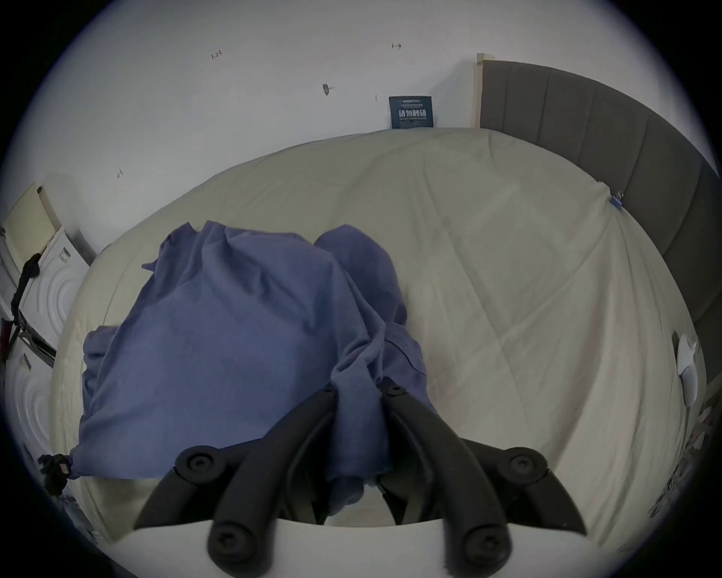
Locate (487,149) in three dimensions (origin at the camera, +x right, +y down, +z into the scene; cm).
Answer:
(28.9, -31.9, 36.4)

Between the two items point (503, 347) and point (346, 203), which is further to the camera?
point (346, 203)

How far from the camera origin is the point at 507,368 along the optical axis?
0.12 metres

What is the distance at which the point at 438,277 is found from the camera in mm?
174

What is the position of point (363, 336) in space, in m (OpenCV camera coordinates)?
(0.001, 0.027, 0.123)

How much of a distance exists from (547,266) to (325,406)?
0.23m

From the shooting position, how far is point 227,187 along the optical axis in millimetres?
431

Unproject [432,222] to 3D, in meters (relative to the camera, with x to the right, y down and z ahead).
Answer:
(0.078, -0.073, 0.219)

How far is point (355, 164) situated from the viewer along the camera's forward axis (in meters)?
0.36

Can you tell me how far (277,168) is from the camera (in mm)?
431

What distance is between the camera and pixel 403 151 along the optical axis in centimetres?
38.1

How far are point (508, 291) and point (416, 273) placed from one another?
0.08 meters

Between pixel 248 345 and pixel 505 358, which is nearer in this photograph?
pixel 505 358

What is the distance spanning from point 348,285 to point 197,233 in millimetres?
258

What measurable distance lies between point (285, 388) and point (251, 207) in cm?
30.2

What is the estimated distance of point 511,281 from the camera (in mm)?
160

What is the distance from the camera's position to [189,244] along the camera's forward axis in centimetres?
22.9

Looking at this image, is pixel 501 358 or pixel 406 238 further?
pixel 406 238

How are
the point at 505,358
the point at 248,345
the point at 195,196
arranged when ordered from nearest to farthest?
1. the point at 505,358
2. the point at 248,345
3. the point at 195,196

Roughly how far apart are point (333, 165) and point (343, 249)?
11.88 inches

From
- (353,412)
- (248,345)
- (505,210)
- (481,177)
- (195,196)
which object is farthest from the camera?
(195,196)

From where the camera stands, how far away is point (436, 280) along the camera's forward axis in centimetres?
17.3

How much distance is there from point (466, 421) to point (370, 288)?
0.11 metres
